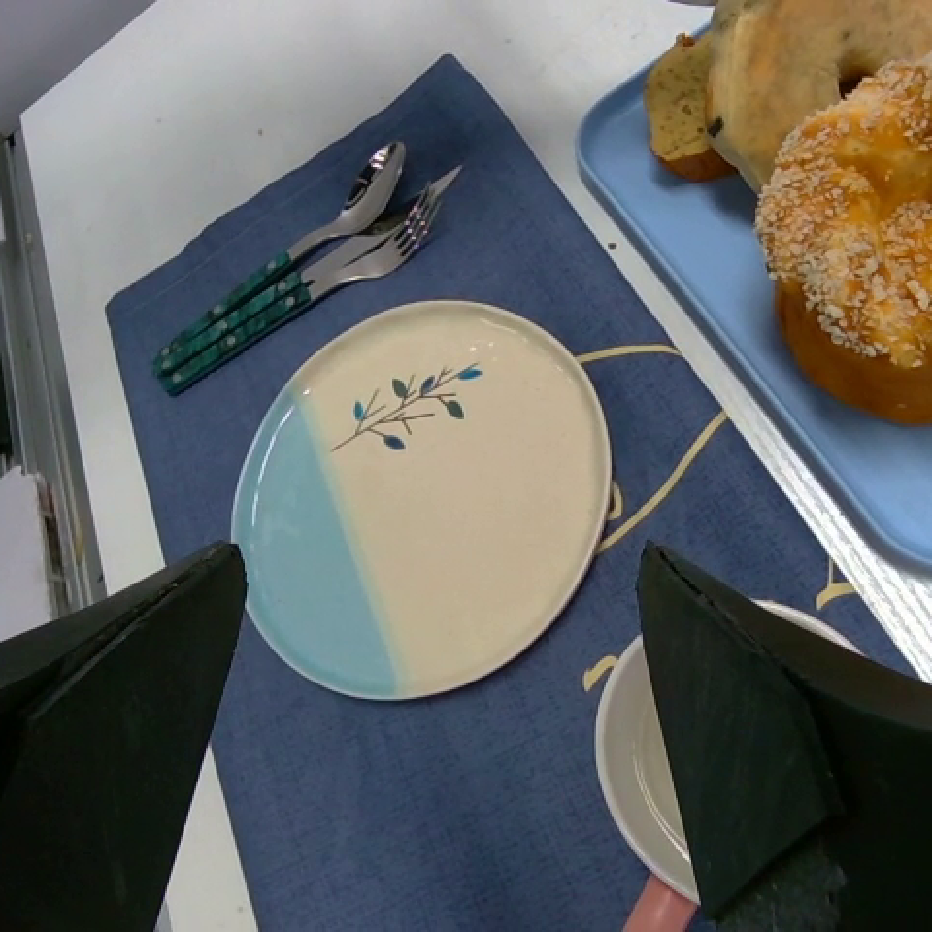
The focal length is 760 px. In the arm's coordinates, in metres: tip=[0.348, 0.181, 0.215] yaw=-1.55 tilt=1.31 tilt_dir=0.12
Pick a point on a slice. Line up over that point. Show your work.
Slice: pixel (676, 78)
Where the gripper would land: (626, 688)
Gap right in the picture ≈ 0.054 m
Gap up in the picture ≈ 0.295 m
Picture right, in the arm's axes = (cos(yaw), sin(yaw)) = (cos(-1.55), sin(-1.55)) = (0.021, -1.000)
Picture up, in the arm's axes = (-sin(yaw), cos(yaw)) = (1.000, 0.021)
Move = gap right × picture right + gap up × picture up = 0.054 × (0.021, -1.000) + 0.295 × (1.000, 0.021) = (0.296, -0.048) m
New position = tip + move = (0.348, 0.181) + (0.296, -0.048) = (0.644, 0.133) m
Length of the move = √(0.296² + (-0.048)²) = 0.300 m
Lined up already (within 0.02 m)? 0.300 ≥ 0.02, so no
